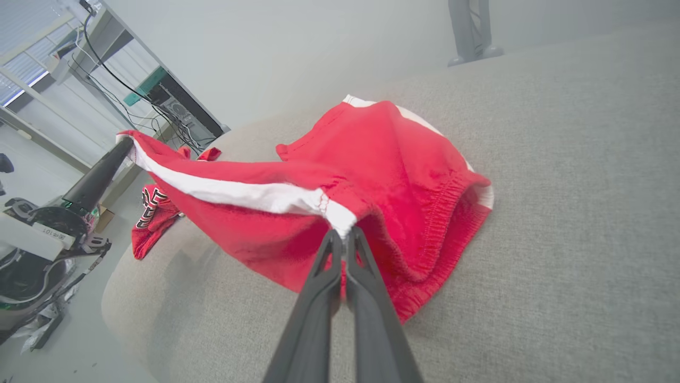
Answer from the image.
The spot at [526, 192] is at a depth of nineteen centimetres.
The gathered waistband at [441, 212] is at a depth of eighteen centimetres.
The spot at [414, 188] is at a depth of twenty centimetres.
